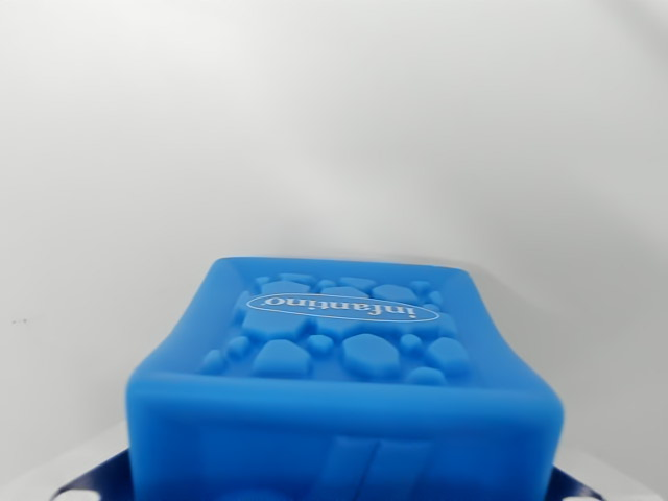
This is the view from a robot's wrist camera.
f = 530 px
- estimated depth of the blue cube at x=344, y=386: 71 millimetres.
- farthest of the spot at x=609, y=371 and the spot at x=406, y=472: The spot at x=609, y=371.
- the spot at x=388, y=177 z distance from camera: 115 millimetres.
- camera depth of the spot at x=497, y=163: 114 millimetres.
